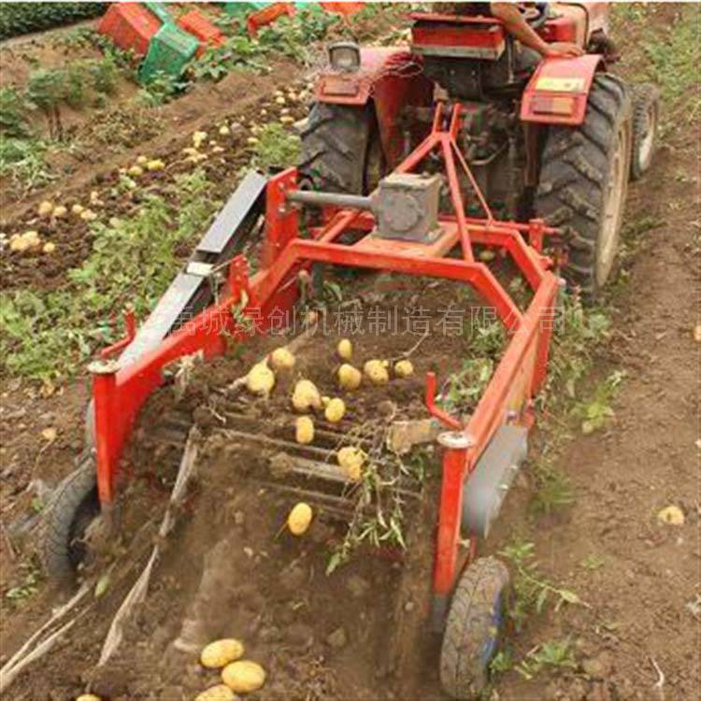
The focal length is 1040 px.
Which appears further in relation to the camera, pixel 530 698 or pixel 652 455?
pixel 652 455

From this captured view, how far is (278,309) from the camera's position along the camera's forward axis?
5121mm

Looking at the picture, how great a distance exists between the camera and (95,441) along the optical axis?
4.08 metres

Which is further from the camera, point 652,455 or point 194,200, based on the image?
point 194,200

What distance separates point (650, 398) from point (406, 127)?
7.01 ft

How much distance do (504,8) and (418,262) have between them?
1.56 m

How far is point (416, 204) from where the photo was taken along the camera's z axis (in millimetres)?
4793

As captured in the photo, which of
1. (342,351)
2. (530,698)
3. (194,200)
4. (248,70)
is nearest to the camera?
(530,698)

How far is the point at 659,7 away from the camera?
13.5m

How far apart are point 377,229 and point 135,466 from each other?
5.46 ft

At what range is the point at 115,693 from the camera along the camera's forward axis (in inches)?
136

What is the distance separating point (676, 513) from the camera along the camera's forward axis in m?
4.40

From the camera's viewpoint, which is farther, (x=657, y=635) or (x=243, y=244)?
(x=243, y=244)

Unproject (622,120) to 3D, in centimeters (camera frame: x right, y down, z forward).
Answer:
(150, -127, 576)

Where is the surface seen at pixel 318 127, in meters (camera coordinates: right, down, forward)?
(-0.18, -1.28, 5.98)

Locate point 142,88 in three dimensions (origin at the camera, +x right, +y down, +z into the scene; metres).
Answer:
(-2.28, -2.88, 11.45)

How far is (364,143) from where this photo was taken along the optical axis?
5.94 m

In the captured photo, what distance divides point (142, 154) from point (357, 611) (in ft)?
19.6

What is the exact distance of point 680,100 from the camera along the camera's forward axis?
9.35 meters

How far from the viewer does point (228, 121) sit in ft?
31.2

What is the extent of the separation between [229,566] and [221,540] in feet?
0.37

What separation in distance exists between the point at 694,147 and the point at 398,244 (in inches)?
165

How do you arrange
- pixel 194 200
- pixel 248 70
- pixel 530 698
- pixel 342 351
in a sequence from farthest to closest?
pixel 248 70 → pixel 194 200 → pixel 342 351 → pixel 530 698
